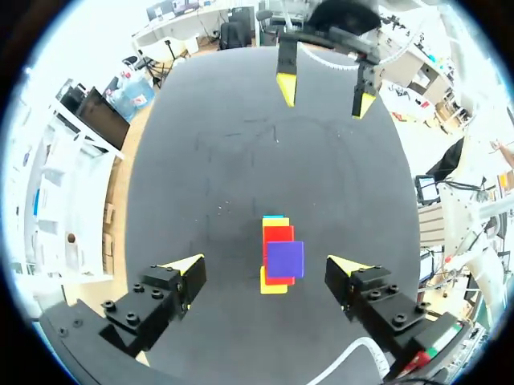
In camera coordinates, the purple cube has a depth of 134 mm.
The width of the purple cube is 30 mm.
